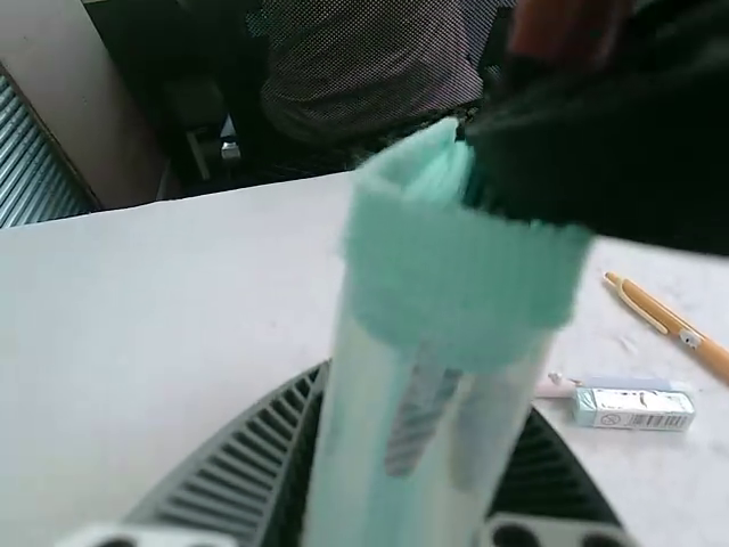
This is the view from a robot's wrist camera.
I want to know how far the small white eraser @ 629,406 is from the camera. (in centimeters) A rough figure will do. The small white eraser @ 629,406 has a depth from the camera of 27 cm.
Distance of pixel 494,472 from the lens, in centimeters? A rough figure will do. The range from the camera to pixel 494,472 is 12 cm.
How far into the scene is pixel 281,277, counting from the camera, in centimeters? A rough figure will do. Pixel 281,277 appears at a camera distance of 36 cm.
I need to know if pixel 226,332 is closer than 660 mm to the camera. Yep.
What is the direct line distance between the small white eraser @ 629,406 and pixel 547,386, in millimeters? The direct distance between the small white eraser @ 629,406 and pixel 547,386 works out to 41 mm.
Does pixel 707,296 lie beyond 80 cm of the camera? Nope.
